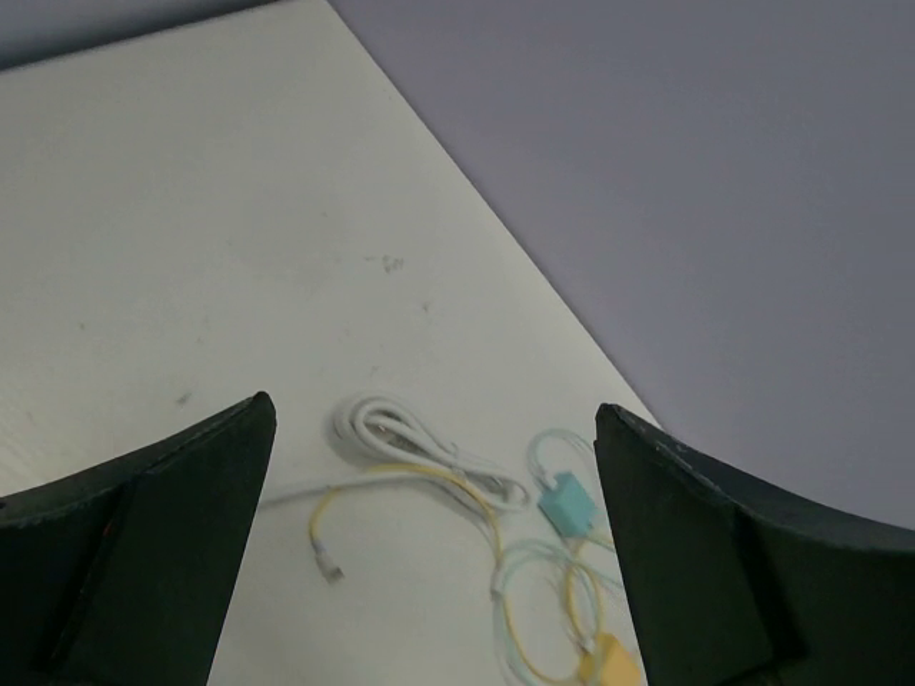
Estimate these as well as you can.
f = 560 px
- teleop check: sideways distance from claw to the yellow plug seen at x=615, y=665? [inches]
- Something like 6 in right.
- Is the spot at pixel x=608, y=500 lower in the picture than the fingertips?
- Yes.
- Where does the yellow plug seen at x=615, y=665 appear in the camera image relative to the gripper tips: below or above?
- In the camera image, the yellow plug seen at x=615, y=665 is below the gripper tips.
